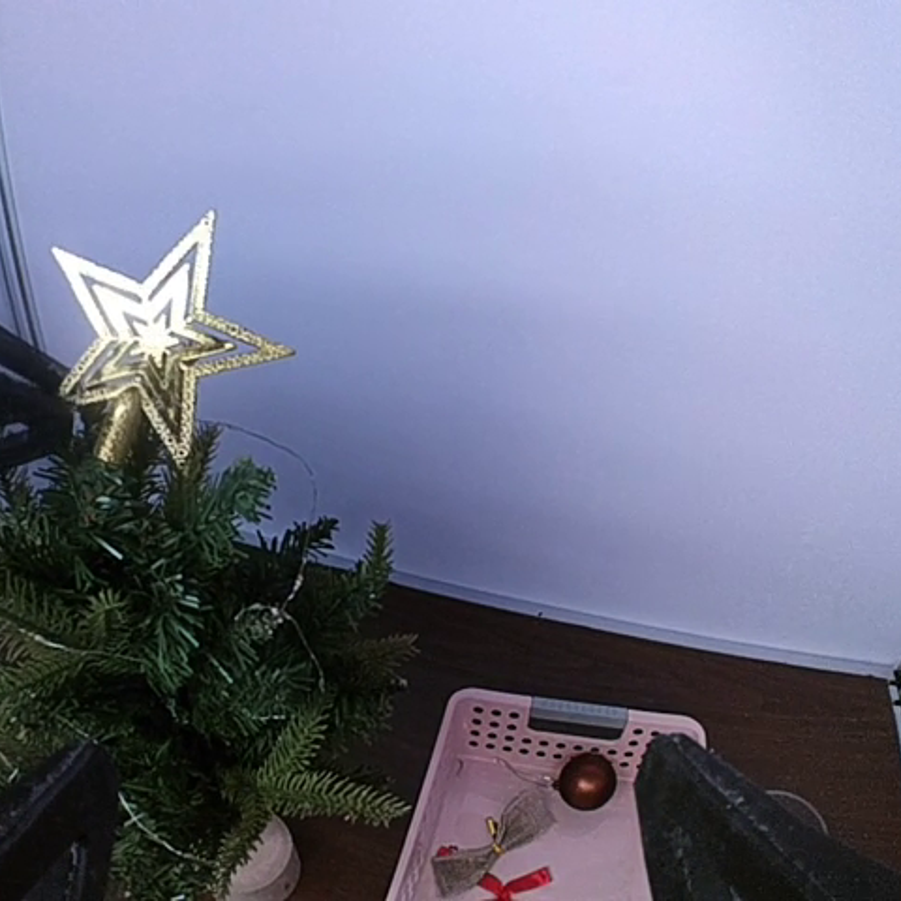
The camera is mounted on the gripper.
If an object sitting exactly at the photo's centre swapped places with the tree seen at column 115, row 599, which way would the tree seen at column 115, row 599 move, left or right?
Right
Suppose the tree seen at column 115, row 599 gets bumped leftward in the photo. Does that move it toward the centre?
No
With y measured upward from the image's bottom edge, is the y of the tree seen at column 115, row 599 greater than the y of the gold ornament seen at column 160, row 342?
No
